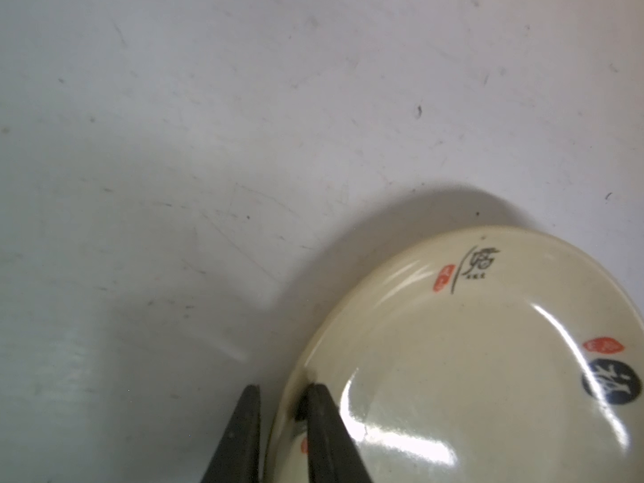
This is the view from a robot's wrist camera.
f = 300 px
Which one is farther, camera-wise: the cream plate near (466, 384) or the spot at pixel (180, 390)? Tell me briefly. The cream plate near (466, 384), I'd say.
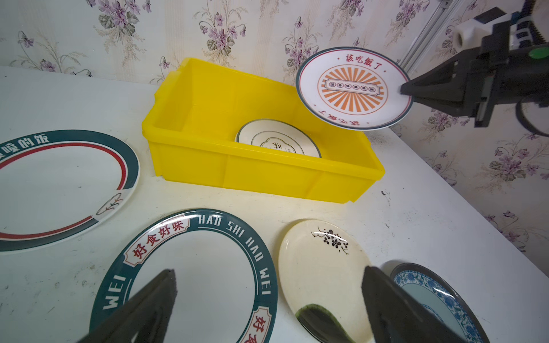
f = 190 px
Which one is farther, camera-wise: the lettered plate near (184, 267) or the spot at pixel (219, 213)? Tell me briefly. The spot at pixel (219, 213), I'd say.
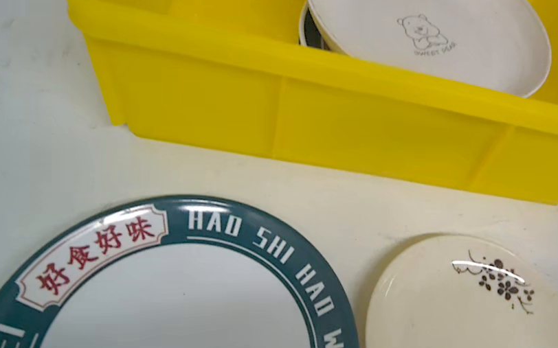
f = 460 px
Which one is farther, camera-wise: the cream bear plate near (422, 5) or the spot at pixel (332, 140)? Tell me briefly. The cream bear plate near (422, 5), I'd say.
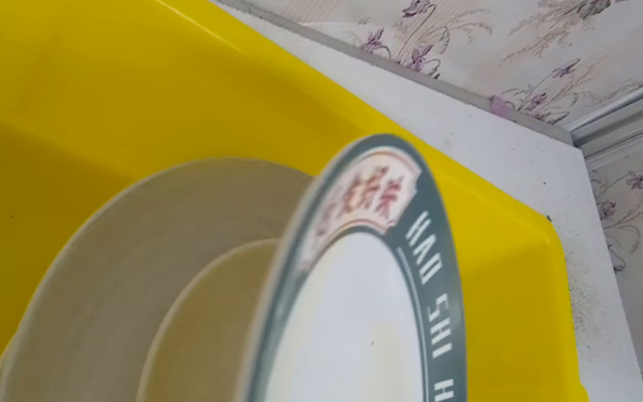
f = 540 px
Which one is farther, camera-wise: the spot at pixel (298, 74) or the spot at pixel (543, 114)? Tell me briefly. The spot at pixel (543, 114), I'd say.
